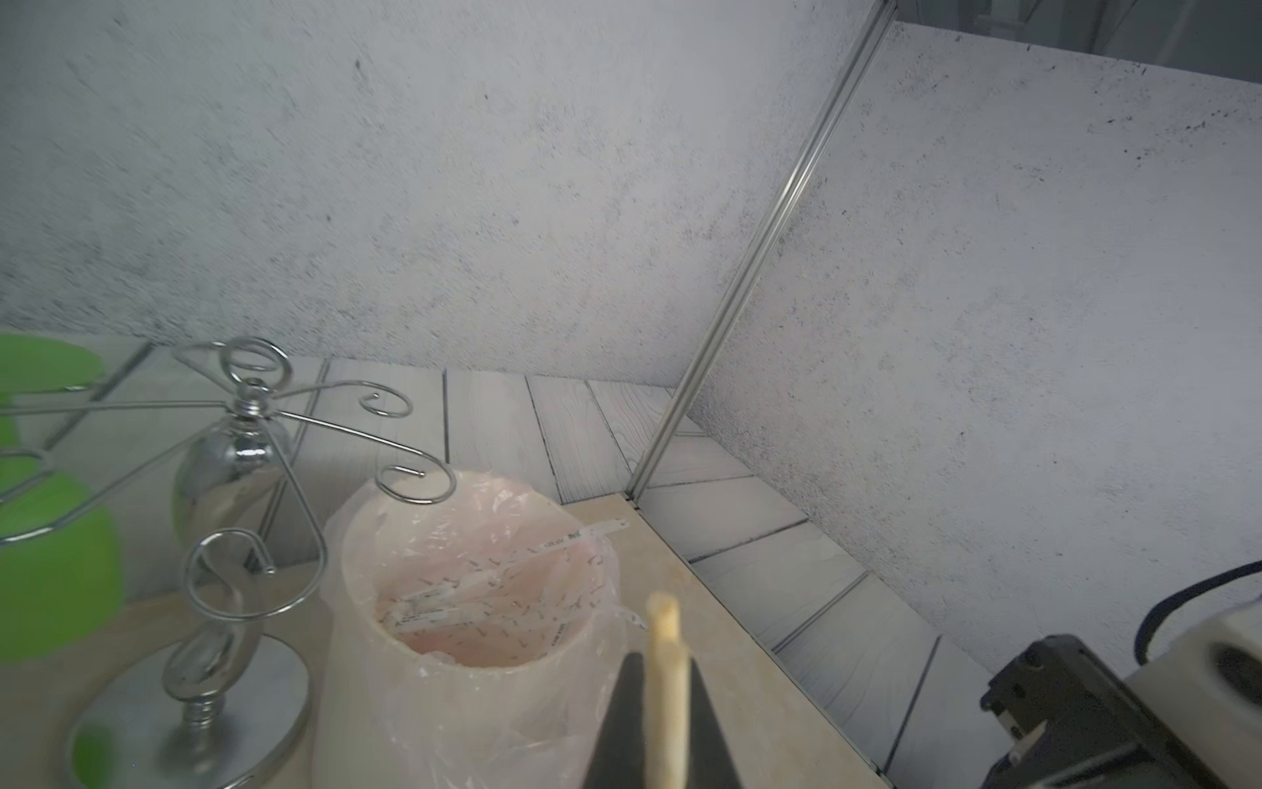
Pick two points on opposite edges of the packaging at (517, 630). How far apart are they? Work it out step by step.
Actual size ~ 20.8 cm
Endpoints: (332, 630), (625, 630)
Size in pixels = 625 - 332 = 293 px
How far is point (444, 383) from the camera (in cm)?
54.3
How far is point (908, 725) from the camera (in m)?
0.711
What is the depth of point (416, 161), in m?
0.394
